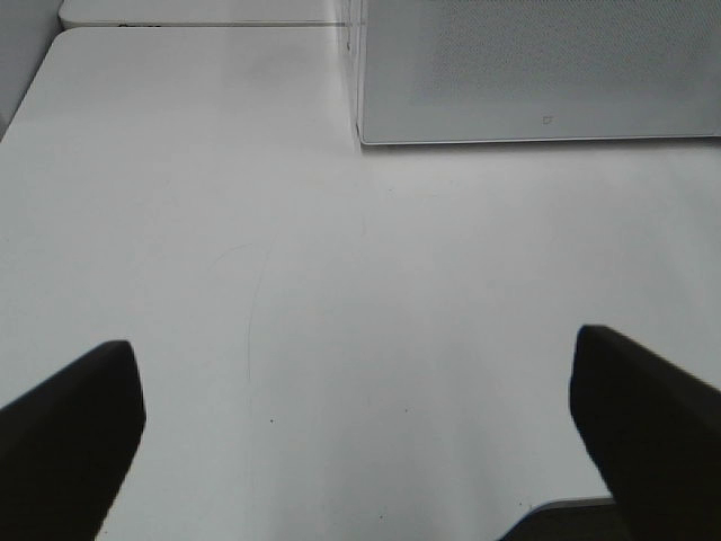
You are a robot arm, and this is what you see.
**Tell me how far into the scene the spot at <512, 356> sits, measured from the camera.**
37.5 centimeters

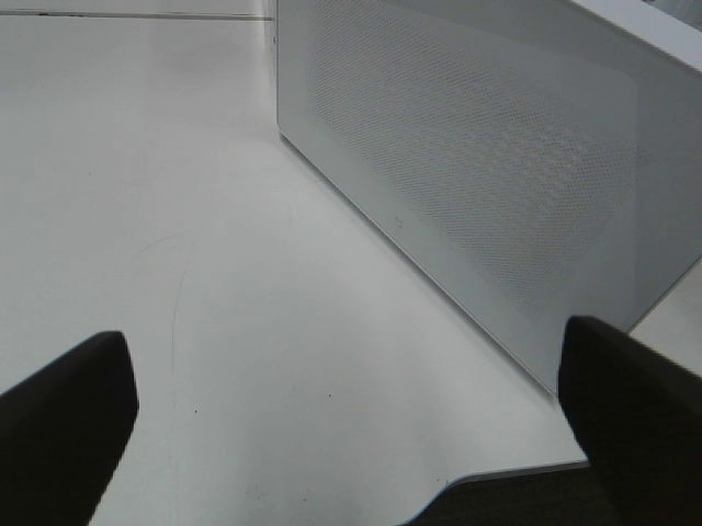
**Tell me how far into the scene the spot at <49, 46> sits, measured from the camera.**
63.6 centimeters

